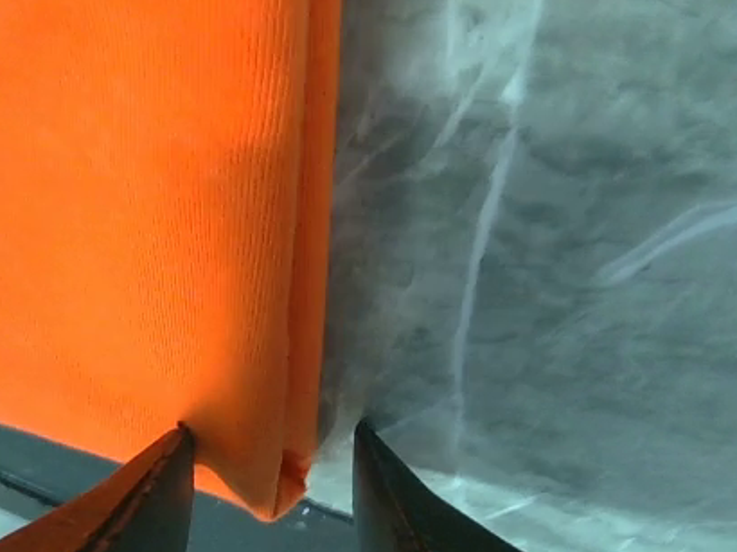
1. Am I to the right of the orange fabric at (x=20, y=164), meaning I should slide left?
Yes
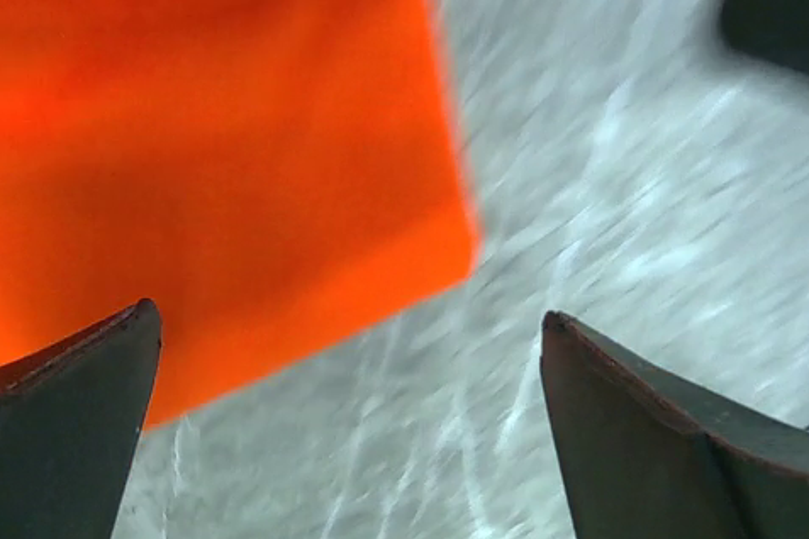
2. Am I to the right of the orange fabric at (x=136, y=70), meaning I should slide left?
Yes
